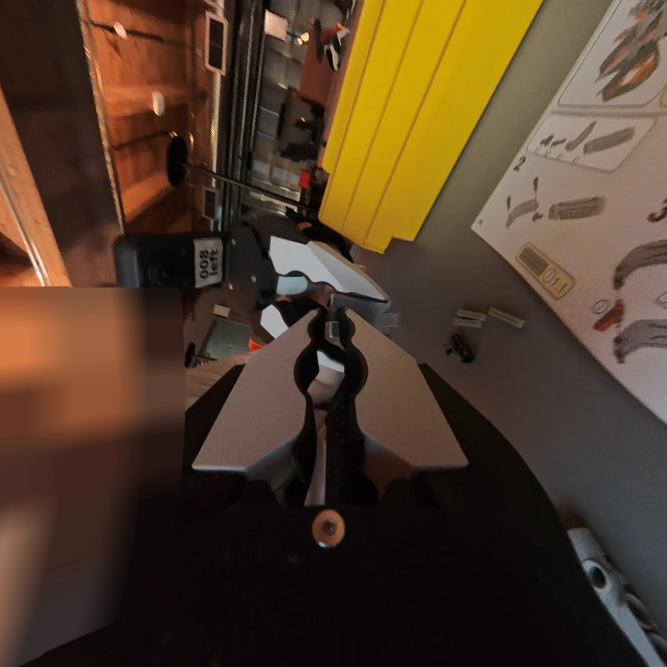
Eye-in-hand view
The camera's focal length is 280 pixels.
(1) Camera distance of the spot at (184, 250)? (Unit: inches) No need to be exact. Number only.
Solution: 8
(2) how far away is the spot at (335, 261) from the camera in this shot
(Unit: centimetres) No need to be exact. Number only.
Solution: 17
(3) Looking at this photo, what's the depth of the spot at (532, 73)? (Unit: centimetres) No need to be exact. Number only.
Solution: 18
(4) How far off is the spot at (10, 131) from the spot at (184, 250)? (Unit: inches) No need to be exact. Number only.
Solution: 132
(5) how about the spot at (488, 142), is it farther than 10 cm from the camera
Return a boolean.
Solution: True
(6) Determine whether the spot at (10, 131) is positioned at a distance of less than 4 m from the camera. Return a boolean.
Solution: True
